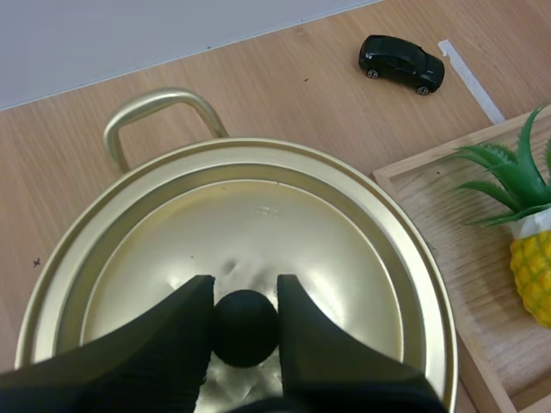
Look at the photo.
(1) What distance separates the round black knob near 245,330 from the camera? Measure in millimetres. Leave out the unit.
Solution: 113
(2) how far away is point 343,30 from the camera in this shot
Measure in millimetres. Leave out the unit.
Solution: 280
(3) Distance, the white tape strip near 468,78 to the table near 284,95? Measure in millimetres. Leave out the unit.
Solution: 155
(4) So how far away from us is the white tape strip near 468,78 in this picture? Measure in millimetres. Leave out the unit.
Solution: 274
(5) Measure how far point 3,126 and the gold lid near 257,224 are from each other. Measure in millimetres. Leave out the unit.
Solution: 211
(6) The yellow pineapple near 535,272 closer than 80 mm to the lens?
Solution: no
